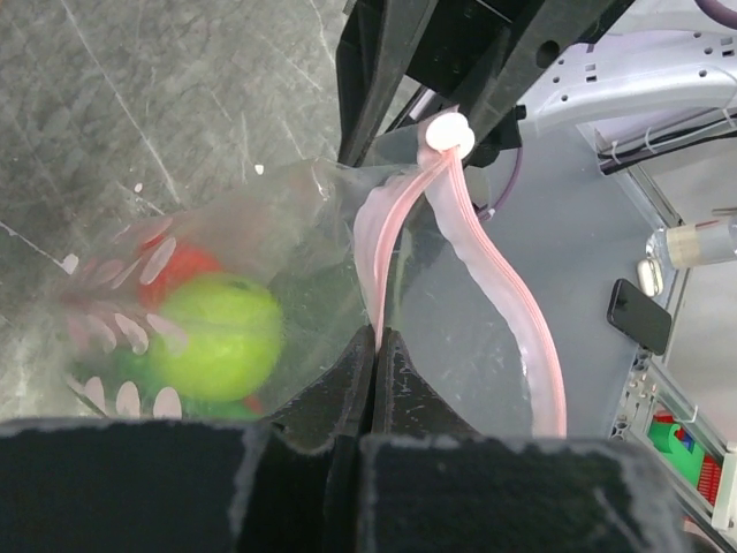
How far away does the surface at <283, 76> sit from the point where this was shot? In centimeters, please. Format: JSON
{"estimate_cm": 50.6}
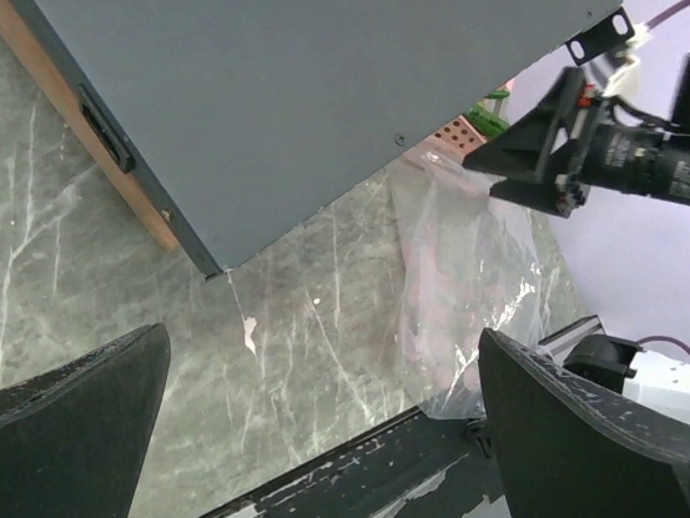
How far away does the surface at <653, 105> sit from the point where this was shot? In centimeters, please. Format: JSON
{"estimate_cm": 76.1}
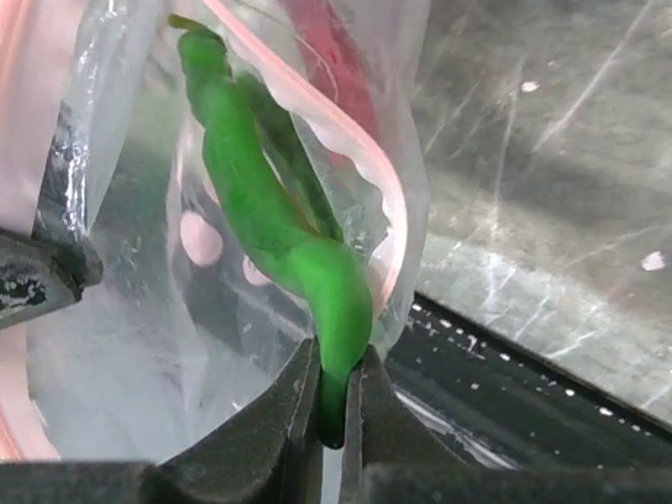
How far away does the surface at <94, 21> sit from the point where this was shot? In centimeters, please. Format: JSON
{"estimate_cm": 13.9}
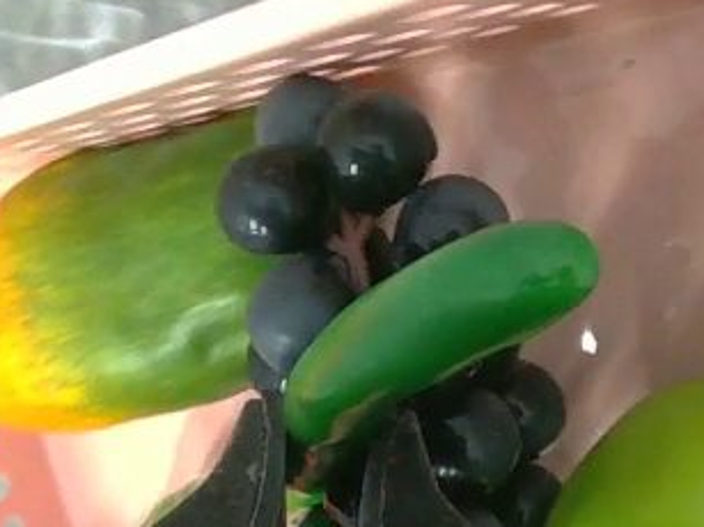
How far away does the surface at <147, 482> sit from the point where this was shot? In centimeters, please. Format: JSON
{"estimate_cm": 29.2}
